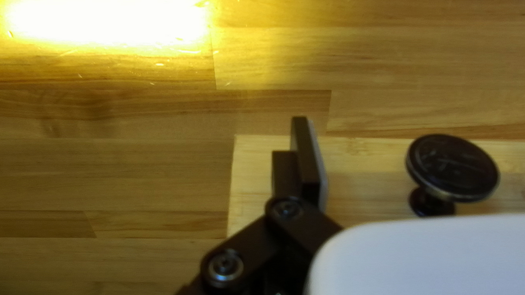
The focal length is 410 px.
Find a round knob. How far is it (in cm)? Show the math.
Position in the image: (452, 168)
Opposite edges: (412, 177), (497, 168)
Size in pixels = √((497 − 412)² + (177 − 168)²) = 85 px
Physical size ≈ 2.9 cm
Depth = focal length × physical size / size in pixels = 410 × 2.9 / 85 = 14.0 cm
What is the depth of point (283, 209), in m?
0.102
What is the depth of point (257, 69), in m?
0.262
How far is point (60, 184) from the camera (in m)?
0.345
